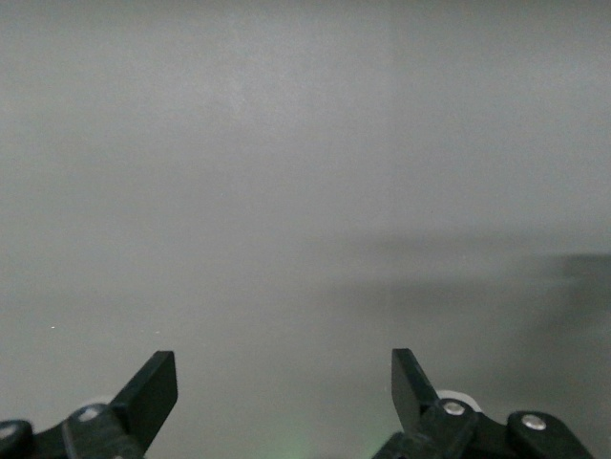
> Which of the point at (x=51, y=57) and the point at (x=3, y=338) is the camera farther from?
point at (x=3, y=338)
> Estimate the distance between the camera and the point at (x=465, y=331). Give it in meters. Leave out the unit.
0.565
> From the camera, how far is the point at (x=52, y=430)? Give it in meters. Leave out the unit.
0.107
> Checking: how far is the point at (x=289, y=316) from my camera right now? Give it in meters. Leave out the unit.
0.585
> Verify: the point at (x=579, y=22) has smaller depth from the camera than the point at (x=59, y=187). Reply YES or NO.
YES
